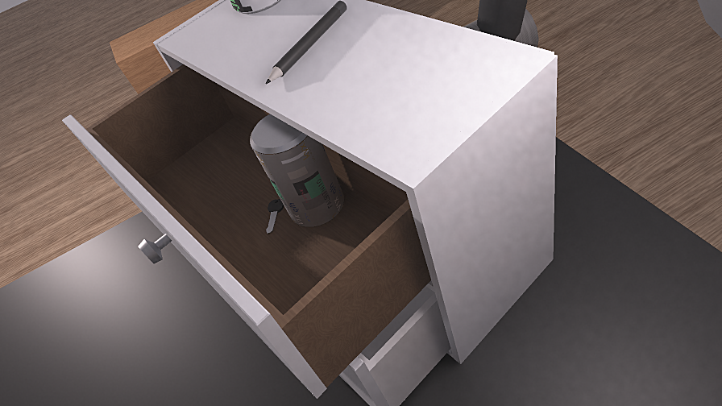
(1) distance from camera to the marker @ (307, 41)? Roughly is fine.
Solution: about 549 millimeters
(2) Give the range difference of the key @ (274, 213) relative to the can @ (298, 171). Roughly is fine.
Solution: about 94 millimeters
(3) In this picture, how far from the camera is point (598, 76)? Roughly is fine.
Solution: about 1914 millimeters
(4) Guess how far point (471, 283) is from the lens. Roughly is fine.
Solution: about 528 millimeters
(5) If I'm looking through this camera, how far away is point (633, 47)? Roughly is fine.
Solution: about 1969 millimeters
(6) How far into the scene is point (437, 258), counting from the camera? Roughly is fine.
Solution: about 456 millimeters
(7) How far apart are the marker @ (307, 41) and the key @ (274, 213) in real space, point to point? Roughly is fine.
Solution: about 197 millimeters
(8) I'd like the distance from the camera to point (512, 377). Roughly is fine.
Solution: about 579 millimeters
